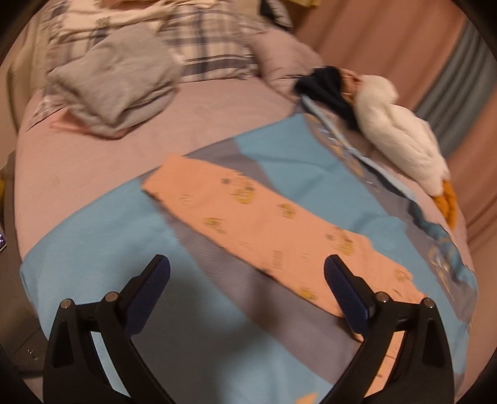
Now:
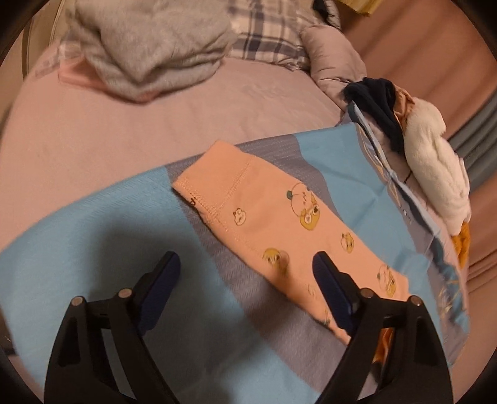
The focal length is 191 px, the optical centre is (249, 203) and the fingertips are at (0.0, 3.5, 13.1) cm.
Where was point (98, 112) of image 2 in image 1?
[89, 149]
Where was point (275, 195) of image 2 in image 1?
[214, 183]
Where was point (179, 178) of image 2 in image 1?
[146, 183]
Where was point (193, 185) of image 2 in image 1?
[155, 186]
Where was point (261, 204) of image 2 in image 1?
[203, 190]
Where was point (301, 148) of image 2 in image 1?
[240, 145]
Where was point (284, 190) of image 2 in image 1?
[220, 179]
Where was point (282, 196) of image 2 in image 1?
[219, 183]
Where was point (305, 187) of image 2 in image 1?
[240, 173]
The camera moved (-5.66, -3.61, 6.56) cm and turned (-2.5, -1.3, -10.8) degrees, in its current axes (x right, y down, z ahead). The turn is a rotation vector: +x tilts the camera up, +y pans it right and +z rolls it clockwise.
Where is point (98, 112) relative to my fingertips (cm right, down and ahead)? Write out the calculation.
Match in image 1: (89, 149)
Lens distortion: too large to triangulate
Depth by eye ≈ 13.8 cm
Right of the camera ≈ -16.1 cm
Down from the camera ≈ -9.8 cm
Offset = (right, down, depth) - fingertips = (-16.1, -9.8, 13.8) - (0.0, 3.5, 13.1) = (-16.1, -13.3, 0.7) cm
Between the fingers? no
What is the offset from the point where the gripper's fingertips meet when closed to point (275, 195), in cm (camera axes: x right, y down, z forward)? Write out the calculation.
Match in image 1: (214, 183)
Lens distortion: small
Corrected for the turn = (214, 183) rotated by (2.5, 1.3, 10.8) degrees = (223, 169)
Shift in x = 223 - 275 = -52 px
Pixels from centre = 223 - 249 = -26 px
Depth = (focal length · move right - pixels from centre · move ahead) / shift = (191 · (-5.66) - (-26) · 6.56) / (-52) = (-1081.06 - (-170.56)) / (-52) = -910.5 / (-52) = 17.5 cm
Right of the camera = (x - centre x) · depth / focal length = (275 - 249) · 17.5 / 191 = 2.4 cm
Down from the camera = (y - centre y) · depth / focal length = (195 - 203) · 17.5 / 191 = -0.7 cm
Offset = (right, down, depth) - fingertips = (2.4, -0.7, 17.5) - (0.0, 3.5, 13.1) = (2.4, -4.2, 4.4) cm
Between the fingers? no
